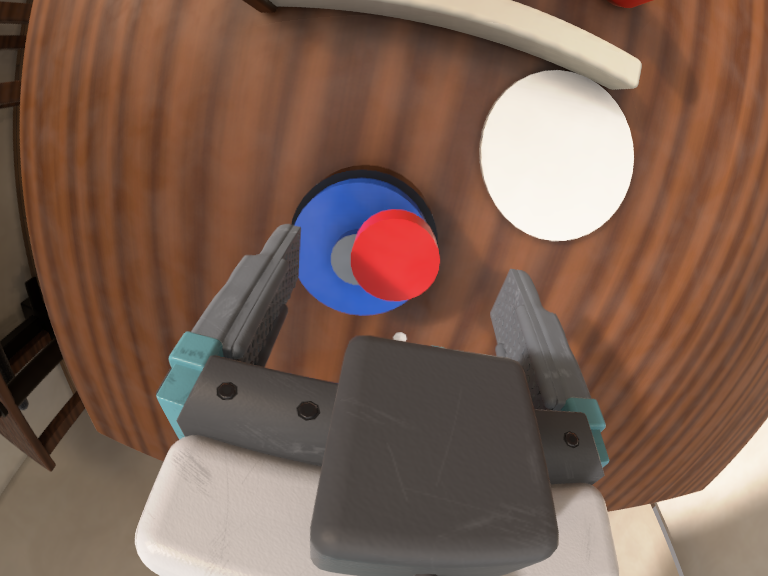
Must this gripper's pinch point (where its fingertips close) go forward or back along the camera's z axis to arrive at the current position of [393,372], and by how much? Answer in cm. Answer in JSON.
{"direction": "back", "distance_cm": 10.7}

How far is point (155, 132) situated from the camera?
0.781 ft

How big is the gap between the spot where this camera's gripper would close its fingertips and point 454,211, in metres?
0.129

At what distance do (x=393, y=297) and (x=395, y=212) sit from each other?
0.142 ft

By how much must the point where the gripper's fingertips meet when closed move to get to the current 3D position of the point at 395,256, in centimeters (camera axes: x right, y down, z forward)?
(-0.3, -0.8, 1.0)

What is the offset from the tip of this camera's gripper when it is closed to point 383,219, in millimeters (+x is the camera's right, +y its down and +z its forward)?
(-9, -25, 4)

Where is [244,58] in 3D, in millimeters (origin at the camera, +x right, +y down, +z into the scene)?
(-108, -177, 213)

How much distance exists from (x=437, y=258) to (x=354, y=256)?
1.60 inches

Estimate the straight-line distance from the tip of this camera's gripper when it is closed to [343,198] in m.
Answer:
0.086

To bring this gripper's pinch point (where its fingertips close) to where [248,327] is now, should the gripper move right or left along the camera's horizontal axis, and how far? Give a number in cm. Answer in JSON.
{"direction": "left", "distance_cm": 4.8}

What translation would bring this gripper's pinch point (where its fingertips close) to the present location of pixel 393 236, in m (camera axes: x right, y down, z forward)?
(-0.004, -0.017, 0.006)

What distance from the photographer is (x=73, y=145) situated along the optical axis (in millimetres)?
238

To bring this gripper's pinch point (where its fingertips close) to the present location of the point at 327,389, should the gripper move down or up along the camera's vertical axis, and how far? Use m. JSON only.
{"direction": "down", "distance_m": 0.029}

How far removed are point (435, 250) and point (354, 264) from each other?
0.132 ft

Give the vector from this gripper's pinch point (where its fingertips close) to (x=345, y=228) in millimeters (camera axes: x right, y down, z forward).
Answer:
(-34, -32, 70)

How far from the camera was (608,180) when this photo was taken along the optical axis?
0.238 metres

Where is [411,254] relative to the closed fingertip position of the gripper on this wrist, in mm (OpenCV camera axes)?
(5, -9, 10)

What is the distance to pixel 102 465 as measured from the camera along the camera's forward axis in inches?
51.59

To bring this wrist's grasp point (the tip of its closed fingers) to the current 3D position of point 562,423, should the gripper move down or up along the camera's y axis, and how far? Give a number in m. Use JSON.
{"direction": "down", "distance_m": 0.040}

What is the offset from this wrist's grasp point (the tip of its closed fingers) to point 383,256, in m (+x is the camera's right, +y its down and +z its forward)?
(-0.009, -0.008, 0.011)
